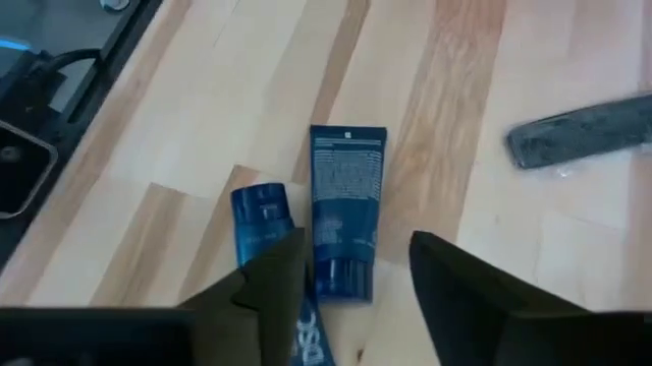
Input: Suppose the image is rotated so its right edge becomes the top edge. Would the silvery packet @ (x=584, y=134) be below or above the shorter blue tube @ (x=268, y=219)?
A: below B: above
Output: B
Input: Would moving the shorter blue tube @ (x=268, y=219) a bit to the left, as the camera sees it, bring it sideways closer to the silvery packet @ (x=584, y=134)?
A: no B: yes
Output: A
